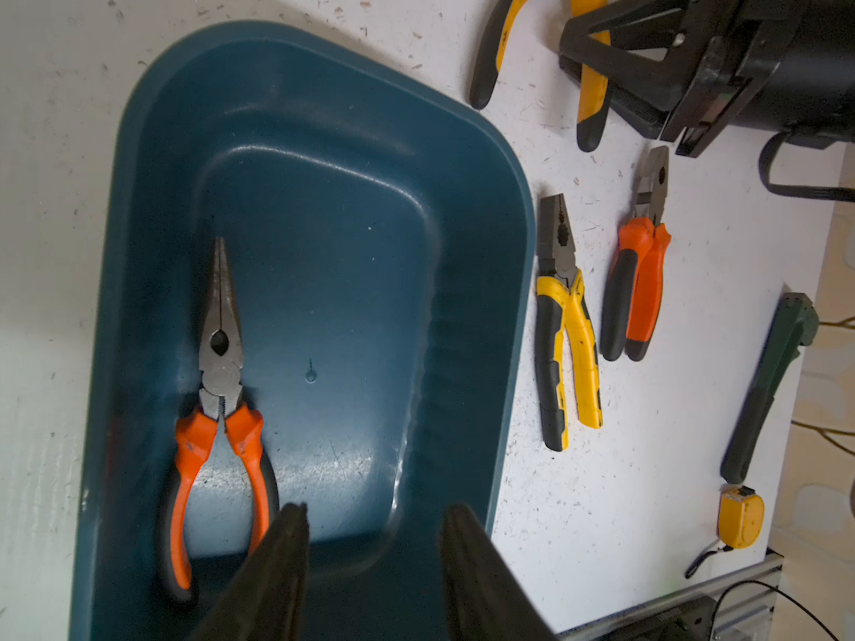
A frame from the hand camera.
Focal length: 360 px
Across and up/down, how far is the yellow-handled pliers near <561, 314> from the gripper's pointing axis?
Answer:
right by 13.1 centimeters, down by 2.4 centimeters
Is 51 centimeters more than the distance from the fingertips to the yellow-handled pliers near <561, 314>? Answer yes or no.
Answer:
yes
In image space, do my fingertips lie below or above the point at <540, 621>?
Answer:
above
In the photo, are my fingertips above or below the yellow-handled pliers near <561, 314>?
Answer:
below
